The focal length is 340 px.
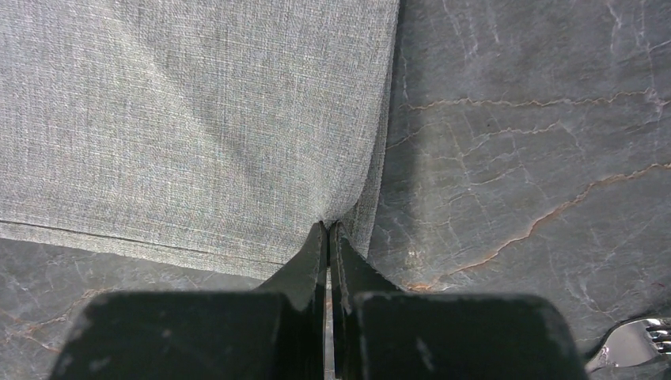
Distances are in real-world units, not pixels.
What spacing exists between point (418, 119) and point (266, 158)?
0.07 meters

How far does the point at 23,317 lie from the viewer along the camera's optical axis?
8.09 inches

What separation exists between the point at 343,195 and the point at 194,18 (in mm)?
97

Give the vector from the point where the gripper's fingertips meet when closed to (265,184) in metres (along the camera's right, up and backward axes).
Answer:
(-0.030, 0.020, -0.010)

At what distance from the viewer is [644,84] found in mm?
131

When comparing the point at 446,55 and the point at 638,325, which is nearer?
the point at 446,55

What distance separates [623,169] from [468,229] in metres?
0.07

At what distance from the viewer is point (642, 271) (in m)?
0.15

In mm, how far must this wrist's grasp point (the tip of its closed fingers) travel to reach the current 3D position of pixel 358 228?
17

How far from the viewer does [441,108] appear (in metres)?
0.14

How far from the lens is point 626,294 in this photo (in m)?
0.16

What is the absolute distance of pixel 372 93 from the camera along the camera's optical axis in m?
0.14

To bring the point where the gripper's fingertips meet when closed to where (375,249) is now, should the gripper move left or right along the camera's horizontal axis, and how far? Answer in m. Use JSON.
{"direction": "right", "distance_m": 0.022}

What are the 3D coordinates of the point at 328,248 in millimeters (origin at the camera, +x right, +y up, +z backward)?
(-2, -20, -117)

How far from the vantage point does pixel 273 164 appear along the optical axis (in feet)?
0.51

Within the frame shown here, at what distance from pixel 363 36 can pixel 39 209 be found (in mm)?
181

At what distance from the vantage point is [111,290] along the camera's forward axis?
0.645 feet

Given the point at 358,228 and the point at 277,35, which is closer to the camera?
the point at 277,35

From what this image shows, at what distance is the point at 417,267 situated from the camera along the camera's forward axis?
0.543 feet

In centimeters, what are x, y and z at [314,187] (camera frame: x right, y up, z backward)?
(-0.9, 0.2, -15.7)

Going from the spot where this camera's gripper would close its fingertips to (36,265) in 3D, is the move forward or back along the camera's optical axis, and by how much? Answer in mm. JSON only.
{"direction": "forward", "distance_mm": 42}

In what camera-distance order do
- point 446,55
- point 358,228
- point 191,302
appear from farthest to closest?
point 358,228 → point 446,55 → point 191,302

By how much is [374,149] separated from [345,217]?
3.4 cm

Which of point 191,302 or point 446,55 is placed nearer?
point 191,302

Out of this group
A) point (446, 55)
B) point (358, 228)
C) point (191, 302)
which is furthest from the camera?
point (358, 228)

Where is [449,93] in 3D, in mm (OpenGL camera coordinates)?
(48, 40, -140)

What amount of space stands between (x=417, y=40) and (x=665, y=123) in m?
0.10
